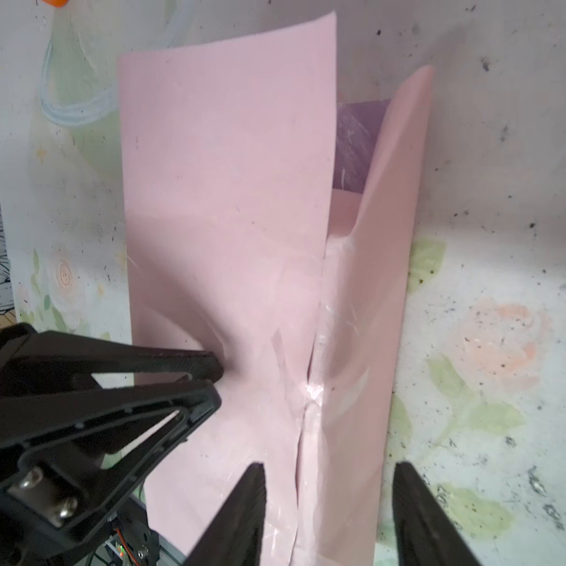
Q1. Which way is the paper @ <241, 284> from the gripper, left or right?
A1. For the paper @ <241, 284>, it's left.

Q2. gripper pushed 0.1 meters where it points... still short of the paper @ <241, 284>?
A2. No

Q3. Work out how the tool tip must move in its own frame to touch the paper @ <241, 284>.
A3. It's 0.036 meters to the left, 0.031 meters up and 0.065 meters forward.

